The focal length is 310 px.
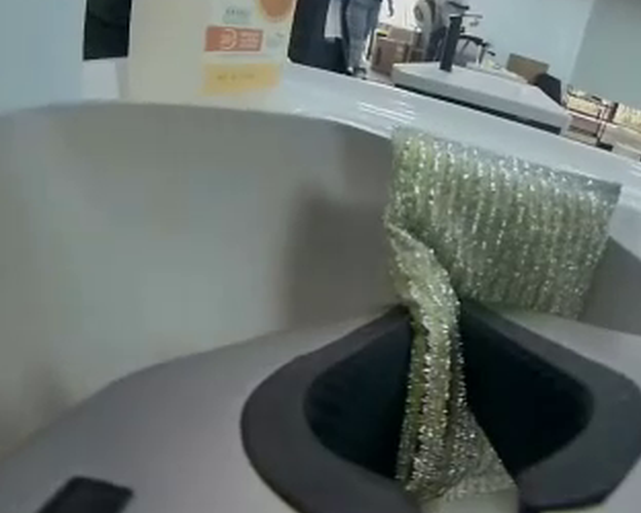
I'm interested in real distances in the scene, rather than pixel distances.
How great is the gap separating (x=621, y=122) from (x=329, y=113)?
4.968 meters

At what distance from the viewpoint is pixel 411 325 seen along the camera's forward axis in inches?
4.03

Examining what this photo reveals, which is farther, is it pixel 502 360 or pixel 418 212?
pixel 418 212

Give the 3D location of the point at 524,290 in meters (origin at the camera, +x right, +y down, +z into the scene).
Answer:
(0.072, 0.017, 0.099)

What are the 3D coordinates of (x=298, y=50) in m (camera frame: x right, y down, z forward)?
(-0.107, -0.619, 0.850)

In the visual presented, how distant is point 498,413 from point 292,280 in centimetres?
9.3

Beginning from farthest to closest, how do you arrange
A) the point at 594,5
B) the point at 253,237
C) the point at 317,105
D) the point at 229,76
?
the point at 594,5
the point at 317,105
the point at 229,76
the point at 253,237

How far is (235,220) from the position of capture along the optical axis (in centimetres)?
13.1

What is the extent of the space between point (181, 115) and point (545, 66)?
15.193ft

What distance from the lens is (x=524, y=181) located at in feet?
0.297

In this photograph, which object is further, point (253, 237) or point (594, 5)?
point (594, 5)

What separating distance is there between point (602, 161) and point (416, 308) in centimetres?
22.2

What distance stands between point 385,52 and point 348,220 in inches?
171.49

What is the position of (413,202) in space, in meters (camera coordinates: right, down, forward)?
(0.032, -0.019, 0.106)

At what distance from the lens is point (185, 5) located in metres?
0.132

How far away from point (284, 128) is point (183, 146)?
40 millimetres

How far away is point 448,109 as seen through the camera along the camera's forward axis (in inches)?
9.12

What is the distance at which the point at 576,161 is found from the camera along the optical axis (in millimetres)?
175

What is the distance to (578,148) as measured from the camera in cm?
18.5

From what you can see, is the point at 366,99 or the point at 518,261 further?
the point at 366,99

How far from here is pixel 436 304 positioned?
0.329 ft

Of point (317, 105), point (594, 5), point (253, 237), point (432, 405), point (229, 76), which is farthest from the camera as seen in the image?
point (594, 5)

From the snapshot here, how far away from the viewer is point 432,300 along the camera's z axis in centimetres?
10.1
